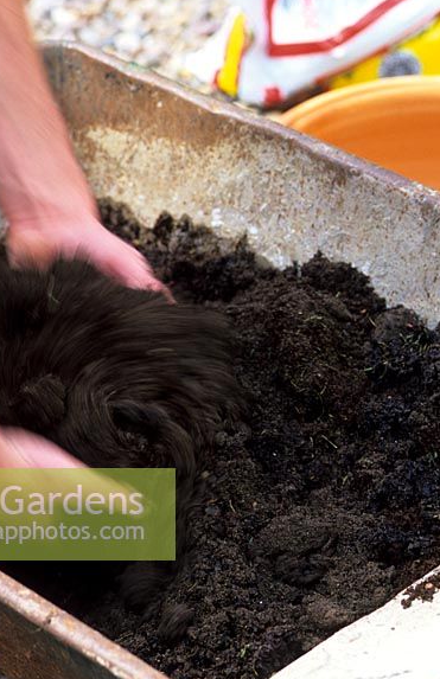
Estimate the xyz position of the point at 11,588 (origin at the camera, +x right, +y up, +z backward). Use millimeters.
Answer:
(-223, -266, -1335)

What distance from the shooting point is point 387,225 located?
79.2 inches

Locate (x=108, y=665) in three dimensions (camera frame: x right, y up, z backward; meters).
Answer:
(-0.11, -0.33, -1.26)

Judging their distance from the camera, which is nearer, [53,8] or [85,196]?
[85,196]

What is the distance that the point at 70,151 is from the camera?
2.04 m

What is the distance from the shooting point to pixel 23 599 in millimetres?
1325

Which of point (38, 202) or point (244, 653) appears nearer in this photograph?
point (244, 653)

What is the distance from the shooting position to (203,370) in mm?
1846

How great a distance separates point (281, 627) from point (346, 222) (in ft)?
2.51

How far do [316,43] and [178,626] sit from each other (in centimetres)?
201

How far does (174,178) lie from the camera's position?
2284mm

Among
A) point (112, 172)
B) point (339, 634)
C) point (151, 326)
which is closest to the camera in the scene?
point (339, 634)

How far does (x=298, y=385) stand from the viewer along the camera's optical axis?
1.86 meters

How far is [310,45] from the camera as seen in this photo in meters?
3.21

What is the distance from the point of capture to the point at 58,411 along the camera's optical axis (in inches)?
68.4

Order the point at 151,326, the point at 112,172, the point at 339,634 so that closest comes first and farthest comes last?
the point at 339,634
the point at 151,326
the point at 112,172

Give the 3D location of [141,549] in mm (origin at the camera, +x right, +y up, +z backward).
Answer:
(-105, -282, -1682)

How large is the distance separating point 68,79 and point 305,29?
1.06 metres

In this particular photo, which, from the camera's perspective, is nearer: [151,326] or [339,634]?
[339,634]

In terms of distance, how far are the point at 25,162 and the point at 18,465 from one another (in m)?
0.63

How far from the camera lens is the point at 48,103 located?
2.00 m

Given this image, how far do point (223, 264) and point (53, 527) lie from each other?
2.25 ft

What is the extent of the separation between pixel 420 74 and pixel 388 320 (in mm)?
1400
